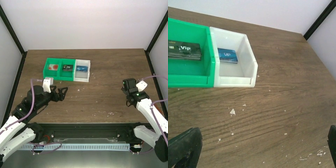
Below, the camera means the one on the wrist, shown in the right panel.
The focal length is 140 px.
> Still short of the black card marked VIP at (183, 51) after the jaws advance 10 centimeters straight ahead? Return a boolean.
True
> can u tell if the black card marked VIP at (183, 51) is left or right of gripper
Left.
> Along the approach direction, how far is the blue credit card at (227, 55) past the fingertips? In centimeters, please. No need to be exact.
39 centimeters.
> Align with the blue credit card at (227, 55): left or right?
Left.
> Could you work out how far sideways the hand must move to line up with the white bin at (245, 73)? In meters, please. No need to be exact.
0.06 meters to the left.
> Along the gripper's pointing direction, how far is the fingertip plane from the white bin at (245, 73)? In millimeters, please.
351 millimeters.
